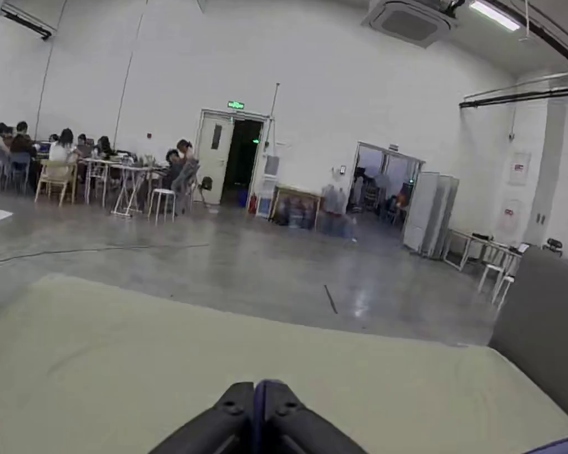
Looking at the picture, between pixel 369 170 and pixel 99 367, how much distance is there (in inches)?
317.36

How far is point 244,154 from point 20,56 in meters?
6.968

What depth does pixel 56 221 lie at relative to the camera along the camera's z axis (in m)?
3.284

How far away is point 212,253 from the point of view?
3.572 m

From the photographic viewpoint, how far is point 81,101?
626.7cm

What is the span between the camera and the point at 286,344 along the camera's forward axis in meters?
0.980

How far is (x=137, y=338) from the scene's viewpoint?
798mm

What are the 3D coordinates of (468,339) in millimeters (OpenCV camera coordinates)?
(1784, 1033, 2577)

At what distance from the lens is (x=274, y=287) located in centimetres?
290.9

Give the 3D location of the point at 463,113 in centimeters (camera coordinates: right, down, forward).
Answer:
(462.8, -297.5, 701.8)

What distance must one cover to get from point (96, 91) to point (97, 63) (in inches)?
29.20

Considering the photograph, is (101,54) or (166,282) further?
(101,54)

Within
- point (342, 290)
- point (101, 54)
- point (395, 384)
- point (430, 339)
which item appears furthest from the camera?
point (101, 54)

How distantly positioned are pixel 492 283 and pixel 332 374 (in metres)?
6.111

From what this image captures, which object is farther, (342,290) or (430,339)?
(342,290)

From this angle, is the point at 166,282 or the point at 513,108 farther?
the point at 513,108

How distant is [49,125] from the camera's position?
6.260 meters

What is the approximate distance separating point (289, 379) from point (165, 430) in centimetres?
37.7

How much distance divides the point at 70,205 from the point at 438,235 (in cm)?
708.7

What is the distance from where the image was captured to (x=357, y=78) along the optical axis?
6.739 metres

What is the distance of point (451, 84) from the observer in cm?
685.5

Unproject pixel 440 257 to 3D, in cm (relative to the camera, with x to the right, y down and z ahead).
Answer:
(361.2, 63.8, 671.6)

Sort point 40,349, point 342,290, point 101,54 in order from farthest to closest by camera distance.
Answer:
point 101,54 > point 342,290 > point 40,349
